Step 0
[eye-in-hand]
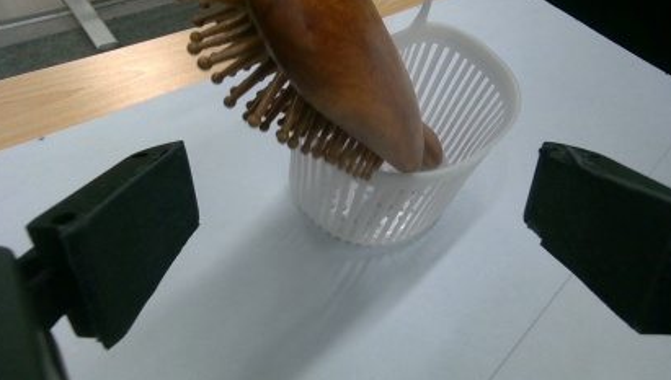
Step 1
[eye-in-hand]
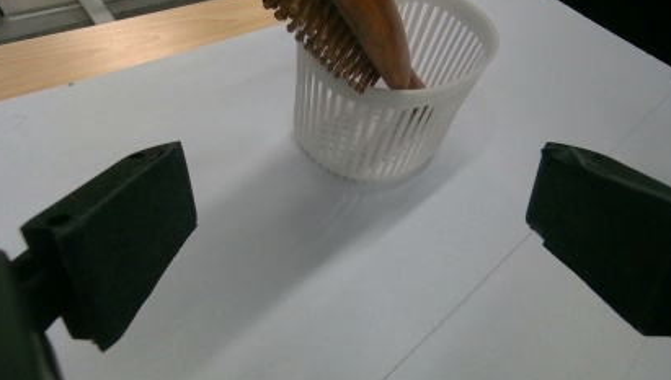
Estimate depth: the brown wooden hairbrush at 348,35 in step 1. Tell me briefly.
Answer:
Estimated at 0.153 metres.
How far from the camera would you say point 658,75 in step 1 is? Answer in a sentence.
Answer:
The camera is 0.429 metres from point 658,75 in step 1.
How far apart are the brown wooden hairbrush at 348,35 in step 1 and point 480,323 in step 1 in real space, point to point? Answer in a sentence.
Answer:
I get 0.183 metres.
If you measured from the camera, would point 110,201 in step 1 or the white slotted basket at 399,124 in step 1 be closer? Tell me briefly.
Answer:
Point 110,201 in step 1.
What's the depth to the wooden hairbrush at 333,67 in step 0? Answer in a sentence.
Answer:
Its depth is about 0.097 metres.
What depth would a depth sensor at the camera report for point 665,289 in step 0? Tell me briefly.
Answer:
0.062 metres.
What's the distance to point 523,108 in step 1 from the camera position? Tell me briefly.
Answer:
Somewhere near 0.347 metres.
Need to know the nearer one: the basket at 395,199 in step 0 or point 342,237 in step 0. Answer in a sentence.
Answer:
The basket at 395,199 in step 0 is closest.
